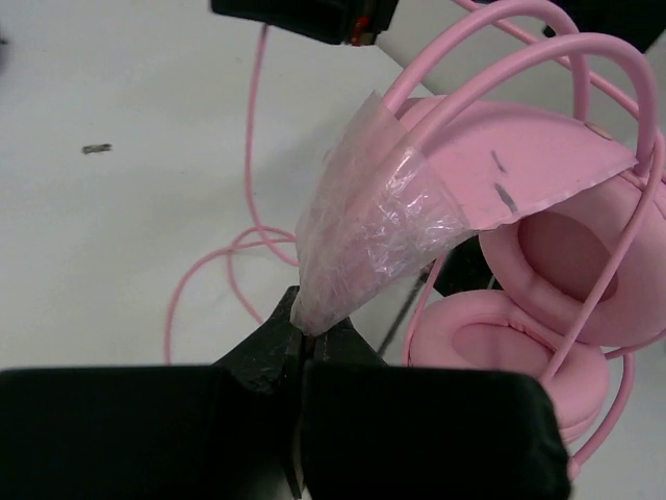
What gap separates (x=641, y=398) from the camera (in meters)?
0.586

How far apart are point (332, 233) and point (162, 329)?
336 mm

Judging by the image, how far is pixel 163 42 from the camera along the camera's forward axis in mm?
554

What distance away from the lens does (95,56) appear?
495 millimetres

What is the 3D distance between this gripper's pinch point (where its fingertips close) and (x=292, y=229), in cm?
35.7

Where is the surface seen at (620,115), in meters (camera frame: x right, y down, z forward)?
(0.457, -0.220, 0.643)

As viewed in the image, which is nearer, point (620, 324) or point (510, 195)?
point (510, 195)

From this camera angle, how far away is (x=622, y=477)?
0.508 metres

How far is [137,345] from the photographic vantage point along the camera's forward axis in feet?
1.213

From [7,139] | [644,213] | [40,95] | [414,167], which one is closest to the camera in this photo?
[414,167]

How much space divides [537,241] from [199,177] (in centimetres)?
38.3

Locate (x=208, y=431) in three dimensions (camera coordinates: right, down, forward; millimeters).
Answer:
(-11, 16, 37)

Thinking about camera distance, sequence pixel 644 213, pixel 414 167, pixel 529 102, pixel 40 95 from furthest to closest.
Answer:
pixel 529 102 > pixel 40 95 > pixel 644 213 > pixel 414 167

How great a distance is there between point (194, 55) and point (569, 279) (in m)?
0.560

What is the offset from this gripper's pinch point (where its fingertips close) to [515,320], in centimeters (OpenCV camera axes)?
(10.8, 2.1, 7.9)

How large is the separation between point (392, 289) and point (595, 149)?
0.408 m

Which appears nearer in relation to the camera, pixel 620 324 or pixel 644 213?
pixel 644 213

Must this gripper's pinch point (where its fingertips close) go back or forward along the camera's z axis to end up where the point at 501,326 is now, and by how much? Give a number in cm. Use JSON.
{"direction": "forward", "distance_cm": 8.3}

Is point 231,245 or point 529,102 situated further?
point 529,102

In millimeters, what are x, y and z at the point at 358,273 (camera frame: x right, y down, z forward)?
(6, 5, 97)

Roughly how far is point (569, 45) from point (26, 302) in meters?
0.417

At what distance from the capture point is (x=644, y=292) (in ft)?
0.567

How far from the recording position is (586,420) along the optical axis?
0.621ft

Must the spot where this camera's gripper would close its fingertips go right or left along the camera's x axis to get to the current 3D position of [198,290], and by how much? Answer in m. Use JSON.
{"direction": "left", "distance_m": 0.132}

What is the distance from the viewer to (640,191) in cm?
16.0

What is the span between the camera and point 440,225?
94mm

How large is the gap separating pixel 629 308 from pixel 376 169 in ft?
0.514
